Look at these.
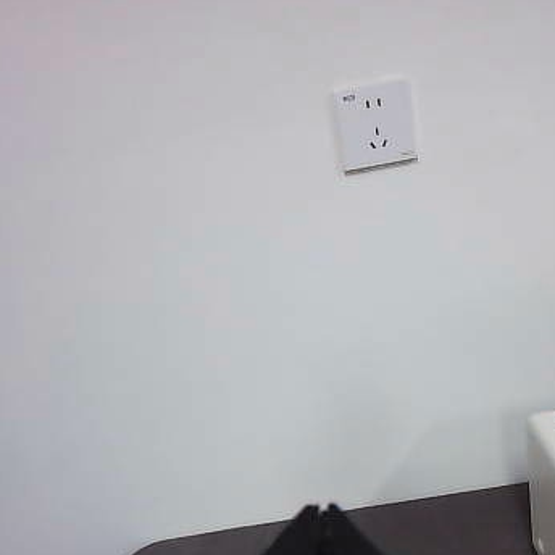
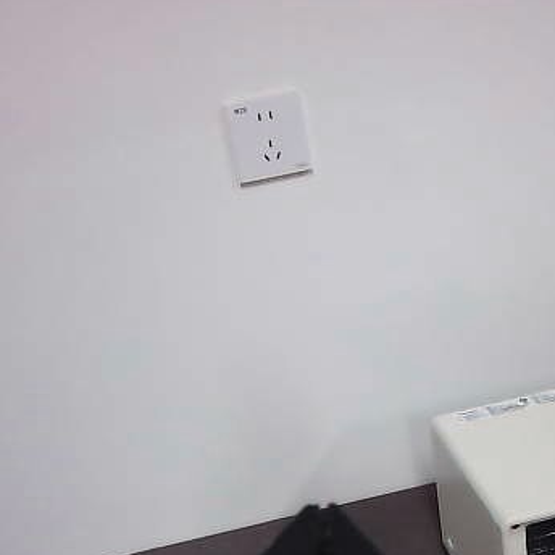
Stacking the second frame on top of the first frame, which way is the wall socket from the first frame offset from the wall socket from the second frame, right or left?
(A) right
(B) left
A
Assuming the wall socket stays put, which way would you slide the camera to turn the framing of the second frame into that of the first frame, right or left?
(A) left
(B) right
A
